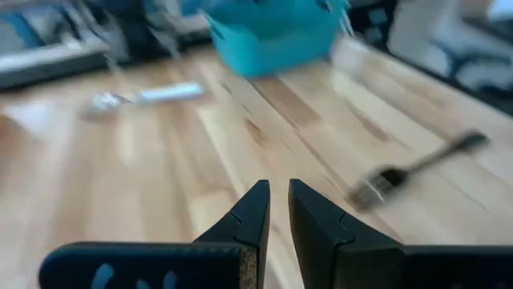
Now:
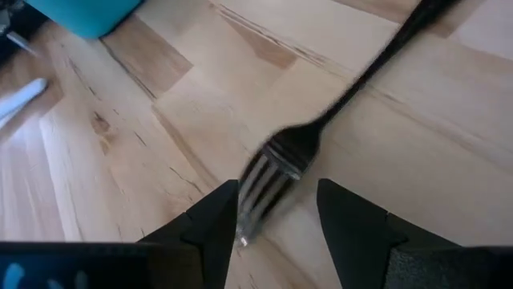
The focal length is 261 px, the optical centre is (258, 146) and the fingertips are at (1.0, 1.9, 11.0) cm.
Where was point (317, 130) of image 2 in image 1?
[407, 173]
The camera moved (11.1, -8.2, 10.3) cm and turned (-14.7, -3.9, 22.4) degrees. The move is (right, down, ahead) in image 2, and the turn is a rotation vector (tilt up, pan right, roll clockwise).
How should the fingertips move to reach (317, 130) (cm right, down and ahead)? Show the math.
In image 1: (407, 173)
Lens distortion: small
Corrected for the turn = (407, 173) rotated by (14.7, 3.9, -22.4) degrees = (423, 39)
Parallax in x = 423 - 317 = 106 px
Pixels from centre = 423 - 258 = 165 px
Depth = (focal length * move right - pixels from centre * move ahead) / parallax = (261 * 11.1 - 165 * 10.3) / 106 = (2897.1 - 1699.5) / 106 = 1197.6 / 106 = 11.3 cm
Right of the camera = (x - centre x) * depth / focal length = (317 - 258) * 11.3 / 261 = 2.6 cm
Down from the camera = (y - centre y) * depth / focal length = (130 - 146) * 11.3 / 261 = -0.7 cm
From the fingertips = (right, down, depth) - fingertips = (2.6, -0.7, 11.3) - (1.0, 1.9, 11.0) = (1.6, -2.6, 0.3) cm
Between the fingers? no
